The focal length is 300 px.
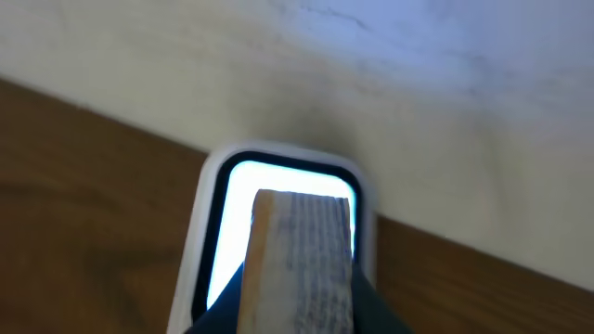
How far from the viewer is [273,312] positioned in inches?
2.41

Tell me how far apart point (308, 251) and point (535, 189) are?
6.97 inches

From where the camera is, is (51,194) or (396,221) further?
(396,221)

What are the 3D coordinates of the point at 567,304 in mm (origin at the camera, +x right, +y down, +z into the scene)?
(233, 119, 255)

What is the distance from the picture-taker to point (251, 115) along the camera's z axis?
0.619 feet

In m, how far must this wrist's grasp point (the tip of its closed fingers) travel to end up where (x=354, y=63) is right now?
0.103

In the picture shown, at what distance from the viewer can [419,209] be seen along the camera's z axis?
228mm

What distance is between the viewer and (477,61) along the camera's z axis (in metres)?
0.131

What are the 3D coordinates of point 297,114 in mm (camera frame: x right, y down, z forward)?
(2, -30, 178)

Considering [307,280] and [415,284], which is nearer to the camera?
[307,280]

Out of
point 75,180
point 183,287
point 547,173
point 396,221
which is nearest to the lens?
point 183,287

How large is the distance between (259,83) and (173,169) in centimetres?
10.8

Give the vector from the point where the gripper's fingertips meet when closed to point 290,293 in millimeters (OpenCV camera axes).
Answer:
(-1, -8, -32)

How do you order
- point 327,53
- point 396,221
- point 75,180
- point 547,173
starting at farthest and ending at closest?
point 396,221 → point 75,180 → point 547,173 → point 327,53

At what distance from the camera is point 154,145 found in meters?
0.239

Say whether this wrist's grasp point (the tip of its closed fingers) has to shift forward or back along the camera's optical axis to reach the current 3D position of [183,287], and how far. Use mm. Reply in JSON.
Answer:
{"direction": "forward", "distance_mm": 27}

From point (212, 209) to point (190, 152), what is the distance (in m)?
0.124

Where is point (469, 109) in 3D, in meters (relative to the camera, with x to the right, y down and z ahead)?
(0.087, -0.028, 0.148)

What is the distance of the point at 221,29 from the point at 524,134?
162 millimetres

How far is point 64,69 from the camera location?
0.211m

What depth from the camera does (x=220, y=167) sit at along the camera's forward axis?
14.4 centimetres

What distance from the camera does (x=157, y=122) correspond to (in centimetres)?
23.0

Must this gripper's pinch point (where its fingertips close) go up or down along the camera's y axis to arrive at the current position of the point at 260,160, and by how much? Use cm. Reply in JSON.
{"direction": "up", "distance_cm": 3.8}

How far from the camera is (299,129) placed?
0.611ft

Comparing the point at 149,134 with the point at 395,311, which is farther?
the point at 149,134

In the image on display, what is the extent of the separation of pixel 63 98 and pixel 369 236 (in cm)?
25.6

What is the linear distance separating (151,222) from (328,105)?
0.465ft
